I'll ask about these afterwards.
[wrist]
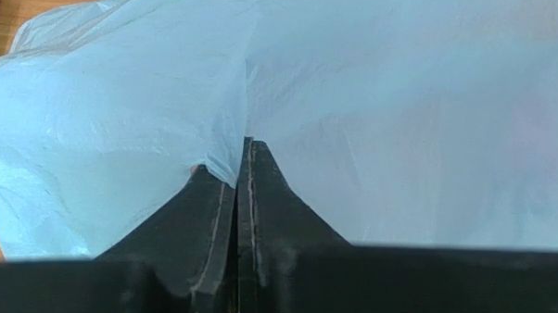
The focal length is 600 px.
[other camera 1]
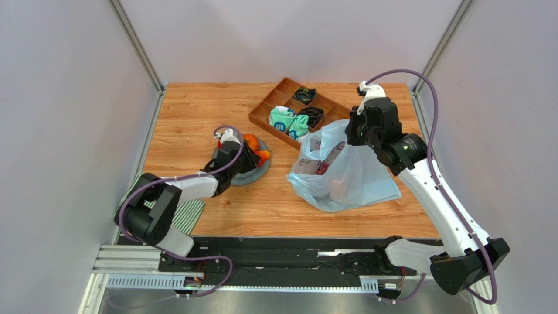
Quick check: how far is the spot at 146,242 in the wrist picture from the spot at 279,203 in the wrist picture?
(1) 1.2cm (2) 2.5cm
2

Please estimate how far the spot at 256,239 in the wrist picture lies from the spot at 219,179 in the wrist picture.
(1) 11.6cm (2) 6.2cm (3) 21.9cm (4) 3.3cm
4

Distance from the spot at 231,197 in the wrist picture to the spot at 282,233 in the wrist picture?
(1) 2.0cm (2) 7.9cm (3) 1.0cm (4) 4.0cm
1

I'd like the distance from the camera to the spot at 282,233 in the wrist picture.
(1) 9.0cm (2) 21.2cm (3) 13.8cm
1

